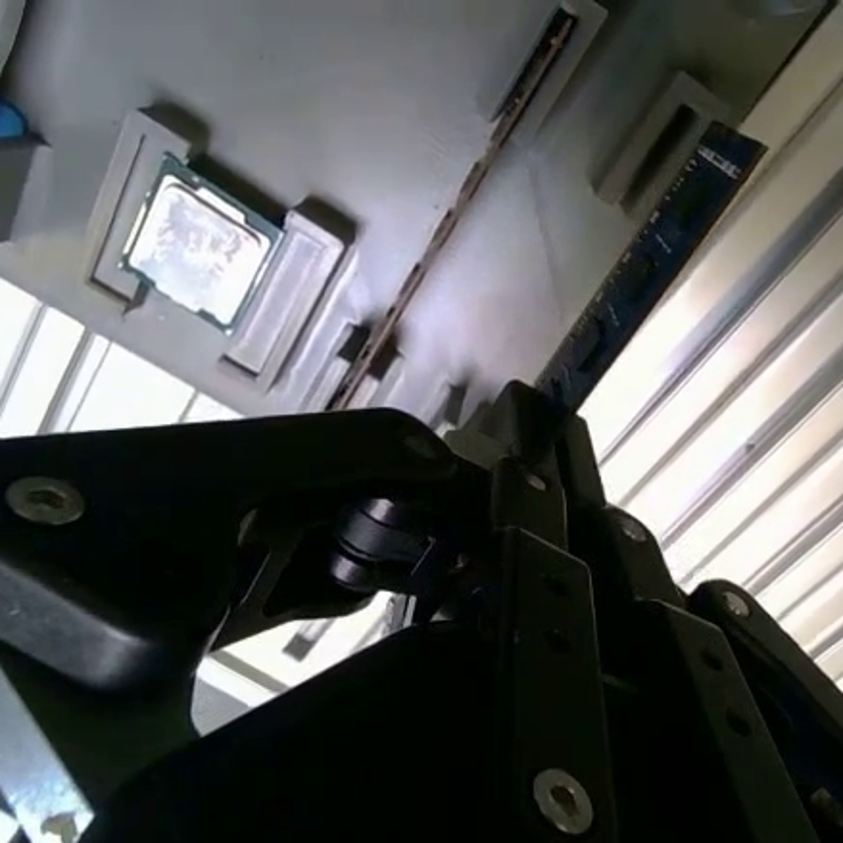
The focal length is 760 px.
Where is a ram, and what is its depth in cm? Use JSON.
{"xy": [653, 239], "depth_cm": 13.5}
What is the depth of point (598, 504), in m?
0.133
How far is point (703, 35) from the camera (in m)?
0.192
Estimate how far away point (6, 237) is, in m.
0.219
